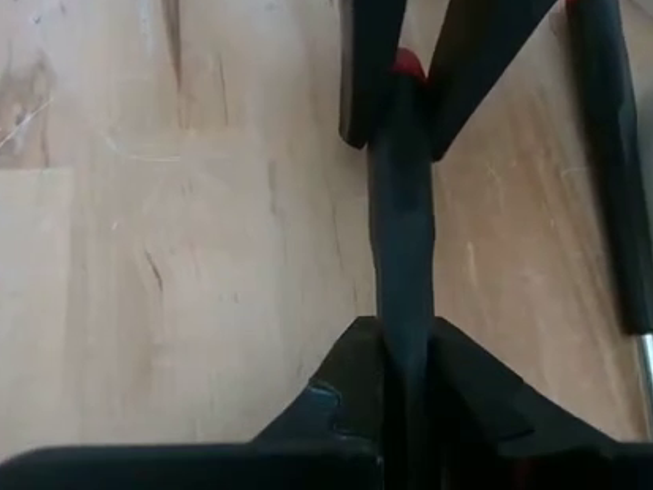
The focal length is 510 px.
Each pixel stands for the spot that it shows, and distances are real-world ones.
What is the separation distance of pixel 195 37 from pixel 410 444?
0.115 metres

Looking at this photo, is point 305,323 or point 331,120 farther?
point 331,120

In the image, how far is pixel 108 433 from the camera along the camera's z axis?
10.2 cm

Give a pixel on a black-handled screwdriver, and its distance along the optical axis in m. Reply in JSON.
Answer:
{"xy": [403, 231], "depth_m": 0.102}

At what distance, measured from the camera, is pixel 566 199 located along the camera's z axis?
13.2cm

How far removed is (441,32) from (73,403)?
11.3 centimetres

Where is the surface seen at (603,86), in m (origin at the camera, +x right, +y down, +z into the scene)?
(0.076, -0.044, 0.136)

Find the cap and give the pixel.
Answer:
[408,64]

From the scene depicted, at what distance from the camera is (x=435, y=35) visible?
149 mm

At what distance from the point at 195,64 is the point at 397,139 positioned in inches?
2.39

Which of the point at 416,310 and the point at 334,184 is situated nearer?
the point at 416,310

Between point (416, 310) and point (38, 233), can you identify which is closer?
point (416, 310)

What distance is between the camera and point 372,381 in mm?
73

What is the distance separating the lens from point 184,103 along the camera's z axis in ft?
0.431

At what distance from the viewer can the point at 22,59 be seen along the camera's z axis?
0.132 metres

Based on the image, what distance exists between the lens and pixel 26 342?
0.107 meters

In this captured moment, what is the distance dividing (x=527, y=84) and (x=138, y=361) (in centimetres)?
12.6

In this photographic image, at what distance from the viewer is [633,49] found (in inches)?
6.10

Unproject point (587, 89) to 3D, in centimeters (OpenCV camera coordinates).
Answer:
(7.3, -4.4, 13.9)
